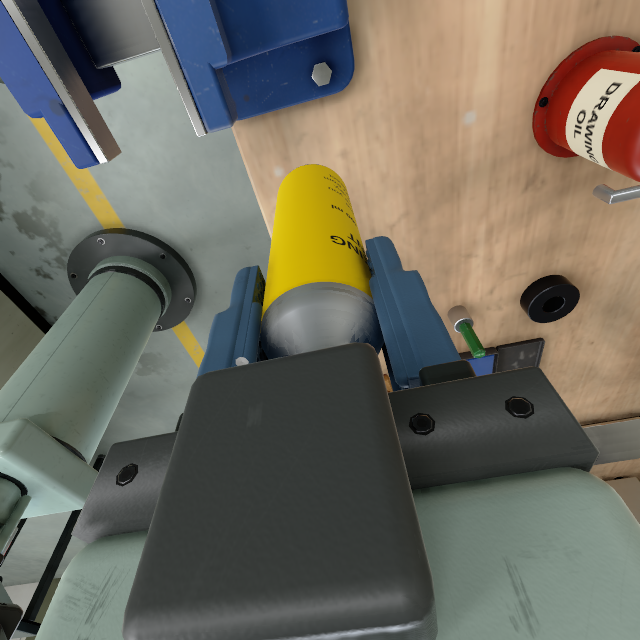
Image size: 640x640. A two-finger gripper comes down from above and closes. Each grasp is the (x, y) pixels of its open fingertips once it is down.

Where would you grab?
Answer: [[456, 343], [483, 330]]

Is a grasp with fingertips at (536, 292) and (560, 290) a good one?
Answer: No

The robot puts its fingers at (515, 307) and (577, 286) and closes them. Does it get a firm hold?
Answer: Yes

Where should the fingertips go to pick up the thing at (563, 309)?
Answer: [[517, 315], [577, 275]]

